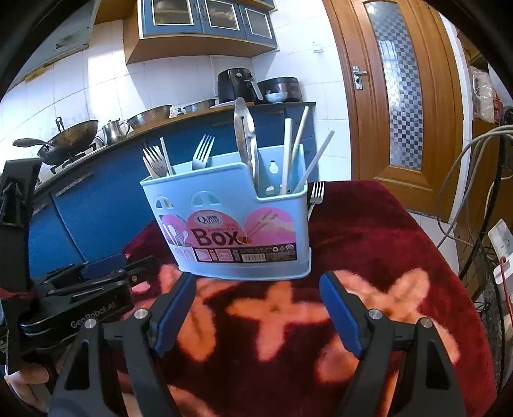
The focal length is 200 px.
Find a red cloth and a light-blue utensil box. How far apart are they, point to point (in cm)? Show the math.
Red cloth: at (257, 349), depth ≈ 14.8 cm
Light-blue utensil box: at (220, 229), depth ≈ 20.4 cm
Gap across the image ≈ 11.2 cm
Depth gap = 20.4 − 14.8 = 5.6 cm
Straight-line distance = √(gap across the image² + depth gap²) = √(11.2² + 5.6²) = 12.5 cm
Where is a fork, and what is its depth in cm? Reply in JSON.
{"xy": [204, 149], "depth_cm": 23.2}
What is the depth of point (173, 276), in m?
0.255
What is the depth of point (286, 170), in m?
0.205
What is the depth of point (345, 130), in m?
1.259
